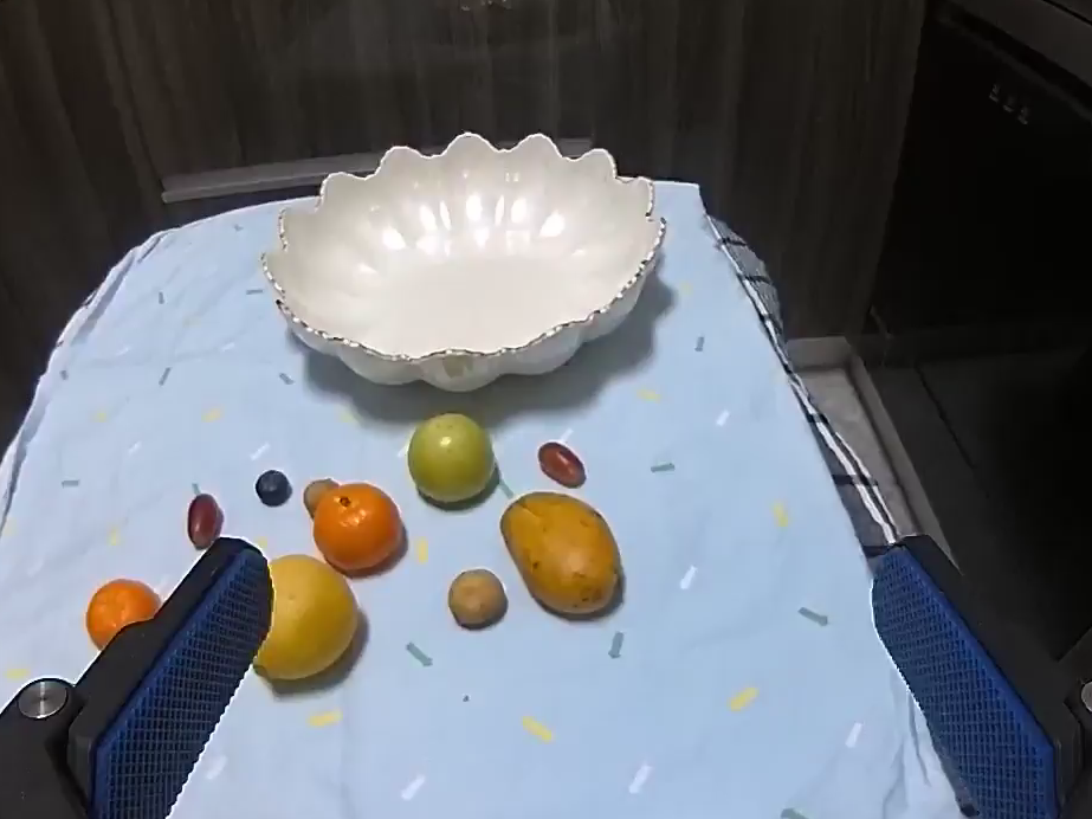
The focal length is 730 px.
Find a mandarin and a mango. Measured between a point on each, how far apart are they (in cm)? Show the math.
Mandarin: pixel (357, 527), depth ~ 35.1 cm
Mango: pixel (562, 553), depth ~ 33.4 cm
Difference across the image ~ 10.4 cm
Depth difference = 35.1 - 33.4 = 1.7 cm
Distance = sqrt(difference across the image**2 + depth difference**2) = sqrt(10.4**2 + 1.7**2) = 10.5 cm
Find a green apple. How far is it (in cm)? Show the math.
Position in the image: (452, 456)
Edges: (440, 414), (461, 508)
Size in the image = sqrt((461 - 440)**2 + (508 - 414)**2) = 96 px
Real size ~ 5.3 cm
Depth = focal length * real size / size in the image = 730 * 5.3 / 96 = 40.3 cm
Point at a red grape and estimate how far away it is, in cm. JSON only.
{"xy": [562, 458], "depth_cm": 40.8}
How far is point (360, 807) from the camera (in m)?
0.26
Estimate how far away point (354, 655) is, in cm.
32.2
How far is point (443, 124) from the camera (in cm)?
85.7
